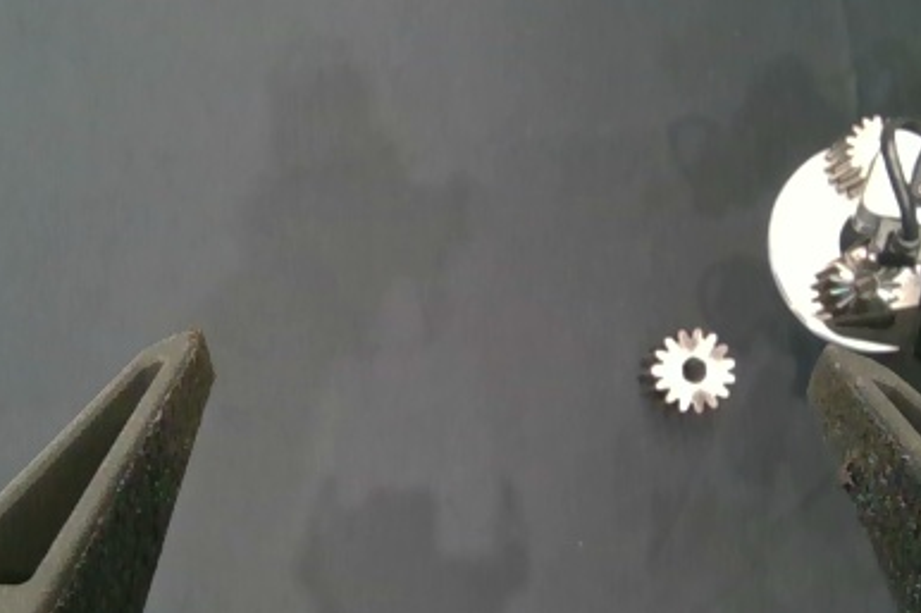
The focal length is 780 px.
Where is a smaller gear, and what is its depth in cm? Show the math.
Position in the image: (695, 366)
Edge pixels: (664, 342), (720, 397)
Apparent size = √((720 − 664)² + (397 − 342)²) = 78 px
Real size ≈ 4.6 cm
Depth = focal length × real size / apparent size = 780 × 4.6 / 78 = 46.0 cm
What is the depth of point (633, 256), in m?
0.500
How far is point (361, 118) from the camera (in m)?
0.496
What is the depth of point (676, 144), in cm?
50.9
